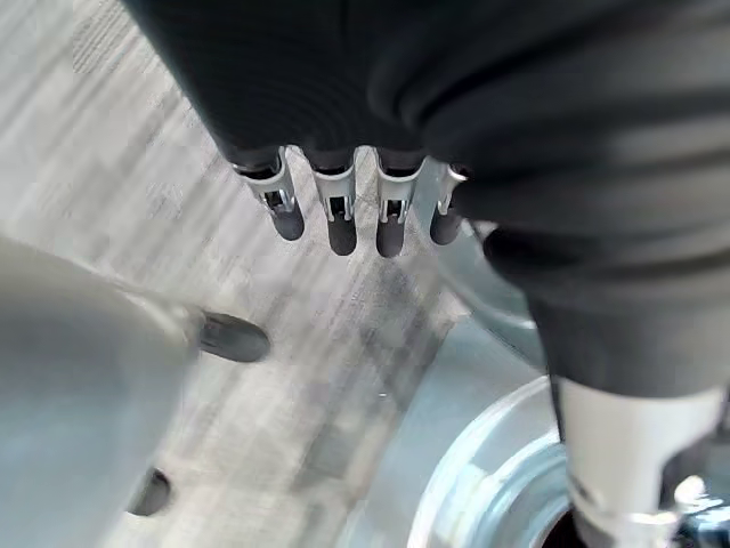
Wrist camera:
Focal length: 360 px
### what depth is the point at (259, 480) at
approximately 0.547 m

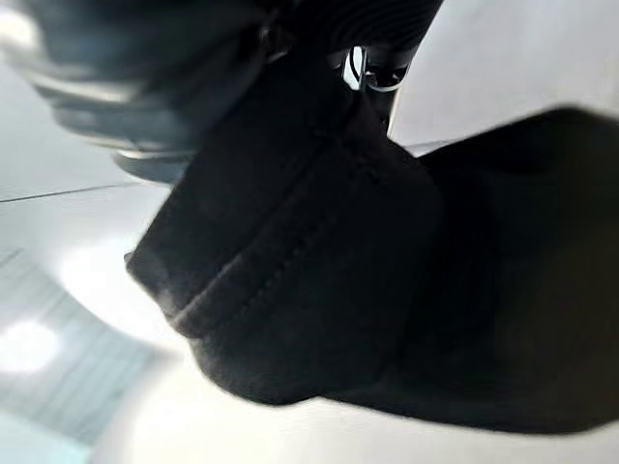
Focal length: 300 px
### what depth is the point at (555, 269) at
approximately 0.064 m

